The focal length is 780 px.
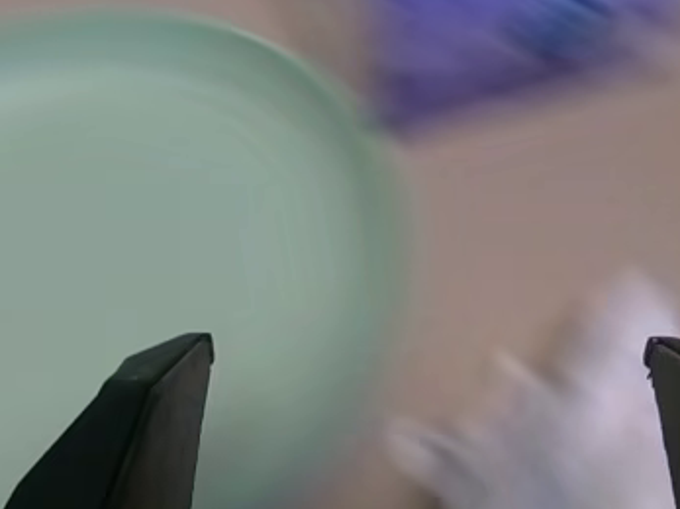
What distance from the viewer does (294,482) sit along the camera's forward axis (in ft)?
0.59

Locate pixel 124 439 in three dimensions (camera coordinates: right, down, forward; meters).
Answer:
(-0.024, 0.021, 0.087)

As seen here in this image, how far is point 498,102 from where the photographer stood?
0.25 metres

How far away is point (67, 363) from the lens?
8.13 inches

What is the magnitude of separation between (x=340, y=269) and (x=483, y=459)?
0.07m

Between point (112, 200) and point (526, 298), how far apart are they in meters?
0.13

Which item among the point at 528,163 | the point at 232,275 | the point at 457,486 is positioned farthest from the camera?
the point at 528,163

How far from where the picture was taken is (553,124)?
27.5 cm

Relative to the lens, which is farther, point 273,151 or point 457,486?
point 273,151

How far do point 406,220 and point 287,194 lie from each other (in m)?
0.04

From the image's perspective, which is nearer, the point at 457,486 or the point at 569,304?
the point at 457,486

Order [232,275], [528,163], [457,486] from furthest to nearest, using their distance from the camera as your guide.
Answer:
[528,163], [232,275], [457,486]

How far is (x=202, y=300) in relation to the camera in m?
0.22

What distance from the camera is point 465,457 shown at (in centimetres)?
19.6

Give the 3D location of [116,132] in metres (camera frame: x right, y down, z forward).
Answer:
(-0.072, -0.039, 0.251)

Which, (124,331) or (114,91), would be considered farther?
(114,91)

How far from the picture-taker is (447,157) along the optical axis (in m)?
0.26

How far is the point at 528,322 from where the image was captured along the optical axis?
0.22 metres

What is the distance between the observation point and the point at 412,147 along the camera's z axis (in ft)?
0.87

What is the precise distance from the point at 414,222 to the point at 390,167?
25 mm

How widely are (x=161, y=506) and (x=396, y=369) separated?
0.12 m

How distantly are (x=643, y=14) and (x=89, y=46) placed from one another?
178 mm

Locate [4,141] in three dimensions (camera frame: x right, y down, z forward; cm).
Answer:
(-10.7, -3.6, 25.0)
